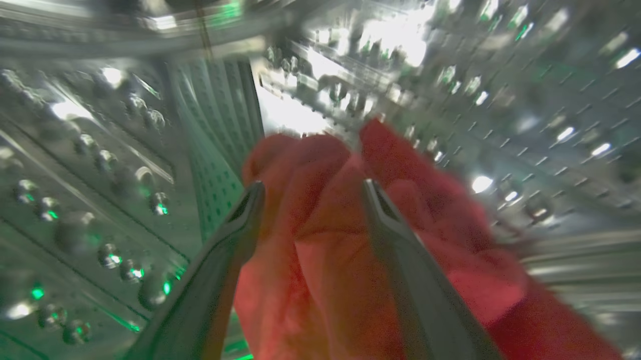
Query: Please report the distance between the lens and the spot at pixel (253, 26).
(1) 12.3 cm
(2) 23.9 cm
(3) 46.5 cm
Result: 2
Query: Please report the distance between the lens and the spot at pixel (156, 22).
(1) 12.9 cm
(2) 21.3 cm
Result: 2
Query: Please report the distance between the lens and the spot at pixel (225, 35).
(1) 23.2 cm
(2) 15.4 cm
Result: 1
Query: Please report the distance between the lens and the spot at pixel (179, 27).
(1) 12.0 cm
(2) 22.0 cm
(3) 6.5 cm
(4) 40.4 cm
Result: 2
